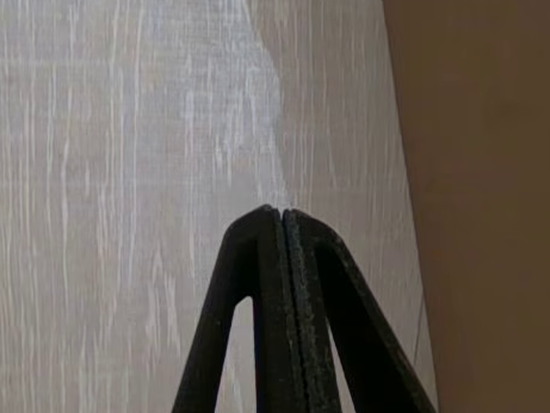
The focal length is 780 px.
Prompt: I need to know which is nearer the camera, pixel (364,201) or the point at pixel (523,128).
Response: the point at pixel (523,128)

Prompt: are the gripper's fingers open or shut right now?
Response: they look closed, with the tips pressed together.

Prompt: Could you figure out which of pixel (165,18) and pixel (425,208) is farther away?
Response: pixel (425,208)

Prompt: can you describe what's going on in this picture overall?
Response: a dark gripper reaches in from the bottom of the frame over a pale, wood-grain surface with whitish streaks. a plain brown area runs along the right side. nothing seems to be held by the gripper.

Prompt: Camera-to-pixel (475,140) range? Round it.
Response: 10 inches

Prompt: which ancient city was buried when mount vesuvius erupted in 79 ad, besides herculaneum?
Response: pompeii

Prompt: Report the depth value at pixel (378,262). Round it.
Response: 12 inches

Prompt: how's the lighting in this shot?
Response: it's fairly dim and soft, with a paler sheen on part of the streaky surface.

